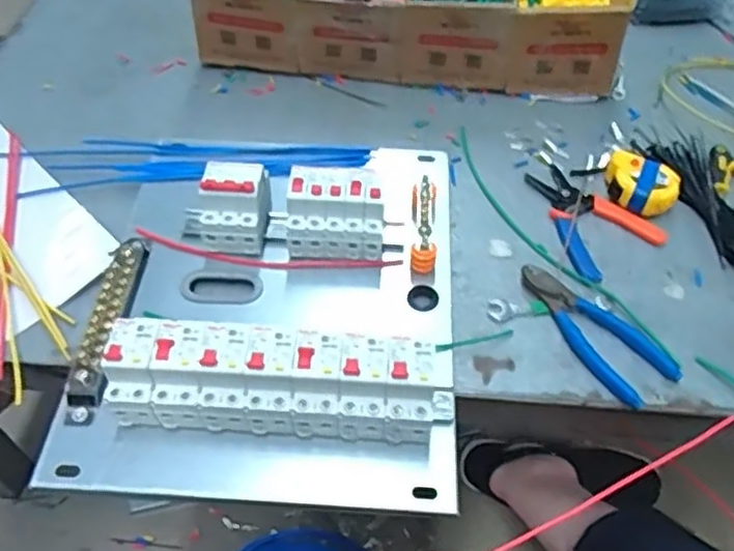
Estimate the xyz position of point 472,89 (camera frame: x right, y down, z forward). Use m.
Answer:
(0.135, -0.239, 0.895)

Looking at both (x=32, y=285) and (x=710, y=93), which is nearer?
(x=32, y=285)

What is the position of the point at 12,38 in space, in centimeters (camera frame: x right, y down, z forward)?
(-47.1, -31.5, 92.7)

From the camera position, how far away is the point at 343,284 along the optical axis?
67.5 centimetres

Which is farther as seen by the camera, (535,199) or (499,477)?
(499,477)

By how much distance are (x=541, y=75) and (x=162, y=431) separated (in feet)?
2.056

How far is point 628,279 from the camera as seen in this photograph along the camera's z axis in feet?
2.298

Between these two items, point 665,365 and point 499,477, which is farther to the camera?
point 499,477

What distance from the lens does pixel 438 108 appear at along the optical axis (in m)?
0.880

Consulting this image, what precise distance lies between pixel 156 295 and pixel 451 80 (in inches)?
18.64

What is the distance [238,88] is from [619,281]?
52.7cm

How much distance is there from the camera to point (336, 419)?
540mm

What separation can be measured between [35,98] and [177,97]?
0.167m

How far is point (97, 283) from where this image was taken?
665 millimetres

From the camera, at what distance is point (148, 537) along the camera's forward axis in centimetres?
97.2

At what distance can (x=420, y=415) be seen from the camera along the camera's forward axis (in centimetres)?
53.3

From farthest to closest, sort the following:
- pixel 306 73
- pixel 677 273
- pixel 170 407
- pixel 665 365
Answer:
pixel 306 73, pixel 677 273, pixel 665 365, pixel 170 407

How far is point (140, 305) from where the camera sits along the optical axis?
637 millimetres

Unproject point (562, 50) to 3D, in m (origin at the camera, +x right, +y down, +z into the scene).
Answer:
(0.233, -0.269, 0.830)

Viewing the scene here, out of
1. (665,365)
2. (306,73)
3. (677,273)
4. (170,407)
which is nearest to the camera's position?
(170,407)

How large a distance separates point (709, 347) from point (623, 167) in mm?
221

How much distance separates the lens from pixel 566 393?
0.612 meters

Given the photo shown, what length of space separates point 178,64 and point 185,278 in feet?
1.214
